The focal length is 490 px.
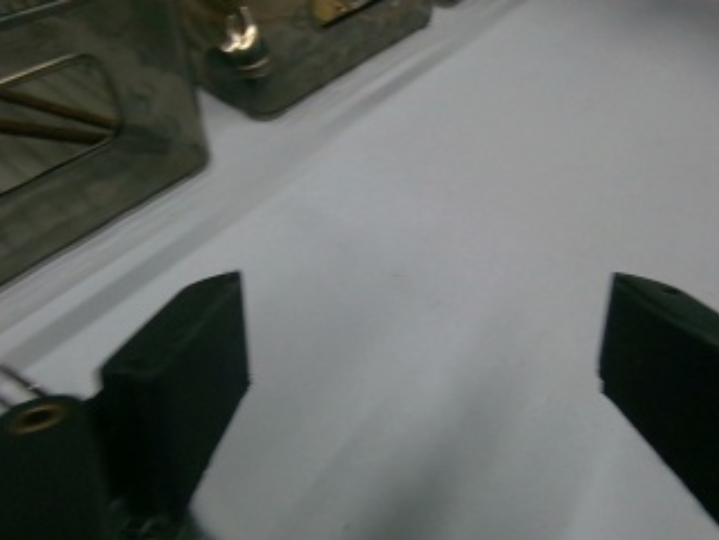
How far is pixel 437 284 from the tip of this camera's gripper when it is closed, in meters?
0.07

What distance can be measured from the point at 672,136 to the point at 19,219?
0.29 metres

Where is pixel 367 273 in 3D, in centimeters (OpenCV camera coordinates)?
(0.3, 0.1, 18.1)

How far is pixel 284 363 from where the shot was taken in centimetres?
15.7

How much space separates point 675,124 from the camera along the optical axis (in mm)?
253

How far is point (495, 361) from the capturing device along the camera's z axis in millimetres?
161

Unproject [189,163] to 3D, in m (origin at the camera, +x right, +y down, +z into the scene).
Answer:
(-0.069, -0.044, 0.203)

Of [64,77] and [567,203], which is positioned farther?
[64,77]

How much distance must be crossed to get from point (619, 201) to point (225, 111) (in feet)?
0.61

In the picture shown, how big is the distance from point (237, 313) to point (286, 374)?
2.67 inches

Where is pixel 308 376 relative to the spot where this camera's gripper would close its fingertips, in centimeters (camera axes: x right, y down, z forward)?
(-3.1, 2.6, 4.2)

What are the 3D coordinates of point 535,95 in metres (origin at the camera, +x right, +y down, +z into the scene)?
(0.097, -0.095, 0.262)

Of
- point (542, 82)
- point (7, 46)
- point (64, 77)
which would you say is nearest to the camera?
point (7, 46)

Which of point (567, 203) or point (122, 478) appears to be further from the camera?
point (567, 203)

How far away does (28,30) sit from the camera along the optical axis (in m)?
0.13

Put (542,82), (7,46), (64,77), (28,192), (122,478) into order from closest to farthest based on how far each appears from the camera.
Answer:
(122,478), (7,46), (28,192), (64,77), (542,82)

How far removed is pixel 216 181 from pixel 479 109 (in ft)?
0.45

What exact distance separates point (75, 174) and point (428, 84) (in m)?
0.18

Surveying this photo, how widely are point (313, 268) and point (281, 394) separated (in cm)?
5.0

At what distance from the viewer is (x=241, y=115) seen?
23.5 cm

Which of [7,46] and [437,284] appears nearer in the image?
[7,46]

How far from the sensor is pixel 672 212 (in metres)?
0.21

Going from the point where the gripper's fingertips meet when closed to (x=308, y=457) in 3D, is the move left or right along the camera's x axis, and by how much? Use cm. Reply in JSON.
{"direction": "left", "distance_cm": 2.9}

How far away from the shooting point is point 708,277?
0.615 ft

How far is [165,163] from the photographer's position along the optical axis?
19.2 cm

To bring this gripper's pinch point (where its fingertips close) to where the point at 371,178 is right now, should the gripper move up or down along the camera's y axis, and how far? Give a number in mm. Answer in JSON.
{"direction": "up", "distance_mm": 47}

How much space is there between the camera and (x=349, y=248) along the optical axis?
188mm
